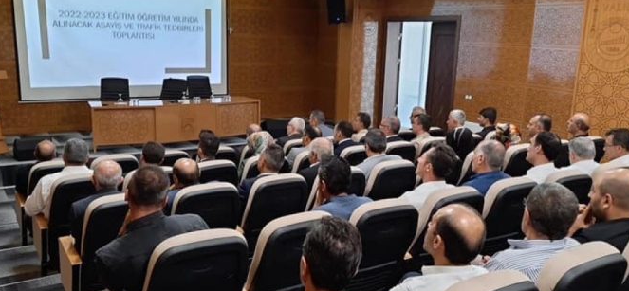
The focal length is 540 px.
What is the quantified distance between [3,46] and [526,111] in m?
7.54

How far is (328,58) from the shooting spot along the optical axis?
10695 mm

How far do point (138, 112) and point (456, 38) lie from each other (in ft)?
16.2

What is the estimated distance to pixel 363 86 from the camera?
9825mm

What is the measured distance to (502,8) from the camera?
7.80 m

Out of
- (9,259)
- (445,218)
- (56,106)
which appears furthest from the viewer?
(56,106)

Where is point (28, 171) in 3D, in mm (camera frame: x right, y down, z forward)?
(-2234, 201, 4191)

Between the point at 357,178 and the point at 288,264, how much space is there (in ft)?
4.42

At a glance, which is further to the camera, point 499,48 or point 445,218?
point 499,48

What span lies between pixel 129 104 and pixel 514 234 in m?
5.99

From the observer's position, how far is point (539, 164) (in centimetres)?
390

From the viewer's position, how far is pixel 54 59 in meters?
8.12

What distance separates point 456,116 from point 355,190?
7.81ft

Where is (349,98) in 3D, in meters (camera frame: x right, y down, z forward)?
(0.63, -0.85, 9.73)

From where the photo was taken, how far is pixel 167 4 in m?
8.99

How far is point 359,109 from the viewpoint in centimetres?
980

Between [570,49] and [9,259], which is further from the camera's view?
[570,49]

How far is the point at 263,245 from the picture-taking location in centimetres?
222

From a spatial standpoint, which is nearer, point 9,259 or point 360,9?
point 9,259

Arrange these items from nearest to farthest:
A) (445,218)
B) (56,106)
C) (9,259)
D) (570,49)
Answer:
(445,218) → (9,259) → (570,49) → (56,106)

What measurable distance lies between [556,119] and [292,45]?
5290mm

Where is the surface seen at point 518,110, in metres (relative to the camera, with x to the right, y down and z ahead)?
(2.89, -0.50, 7.72)

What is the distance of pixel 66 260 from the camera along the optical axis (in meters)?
2.93
